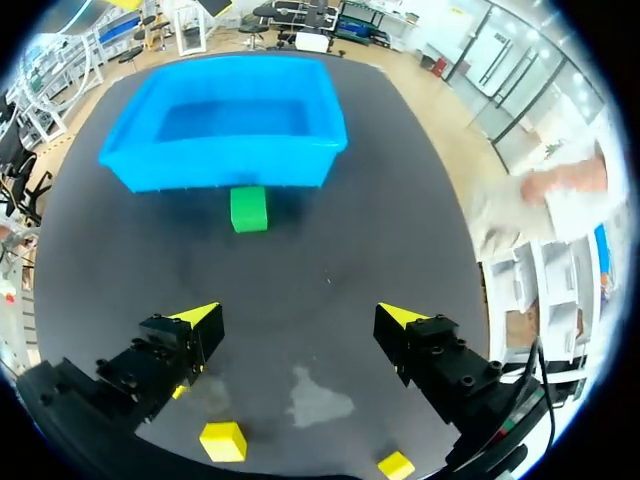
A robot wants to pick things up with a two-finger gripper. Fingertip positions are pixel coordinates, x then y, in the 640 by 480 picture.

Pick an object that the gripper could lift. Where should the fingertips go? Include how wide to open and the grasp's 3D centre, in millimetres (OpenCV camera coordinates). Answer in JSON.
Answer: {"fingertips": [[226, 218], [274, 215]], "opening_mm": 44, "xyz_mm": [-51, -15, 186]}

